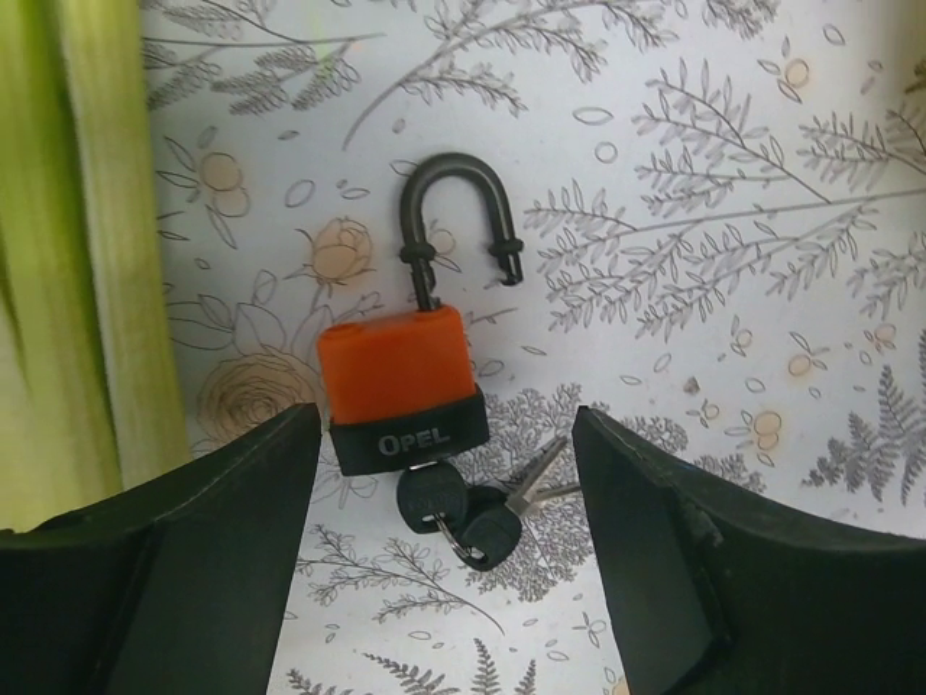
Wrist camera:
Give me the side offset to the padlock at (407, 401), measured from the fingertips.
Left: 0.4 inches.
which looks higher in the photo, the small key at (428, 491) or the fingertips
The fingertips.
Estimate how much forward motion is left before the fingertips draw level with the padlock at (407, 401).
0.4 inches.
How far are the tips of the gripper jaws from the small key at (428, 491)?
1.5 inches.
